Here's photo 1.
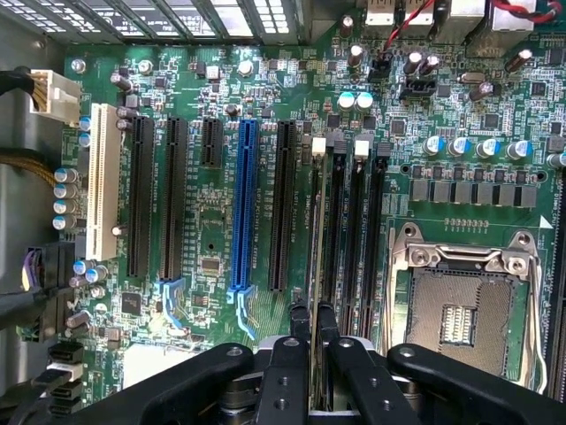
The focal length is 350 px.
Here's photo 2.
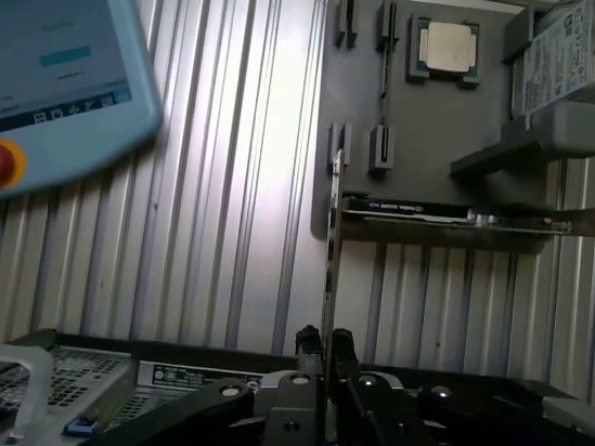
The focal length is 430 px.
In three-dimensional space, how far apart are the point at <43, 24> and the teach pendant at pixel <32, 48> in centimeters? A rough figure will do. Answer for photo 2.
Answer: 2 centimetres
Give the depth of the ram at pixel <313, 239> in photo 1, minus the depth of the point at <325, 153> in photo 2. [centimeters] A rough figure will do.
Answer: -18 centimetres
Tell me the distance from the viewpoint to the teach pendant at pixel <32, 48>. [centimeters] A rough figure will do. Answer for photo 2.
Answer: 32 centimetres
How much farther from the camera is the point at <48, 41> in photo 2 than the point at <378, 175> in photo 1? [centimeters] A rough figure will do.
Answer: 14 centimetres
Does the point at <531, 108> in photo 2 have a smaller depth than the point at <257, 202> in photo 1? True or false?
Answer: False
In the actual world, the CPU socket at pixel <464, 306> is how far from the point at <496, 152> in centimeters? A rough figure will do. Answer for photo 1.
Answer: 8 centimetres
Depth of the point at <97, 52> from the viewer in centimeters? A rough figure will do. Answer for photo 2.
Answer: 32 centimetres
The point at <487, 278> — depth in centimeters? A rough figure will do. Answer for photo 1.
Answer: 18 centimetres
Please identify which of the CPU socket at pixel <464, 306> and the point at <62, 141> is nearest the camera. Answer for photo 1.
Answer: The CPU socket at pixel <464, 306>
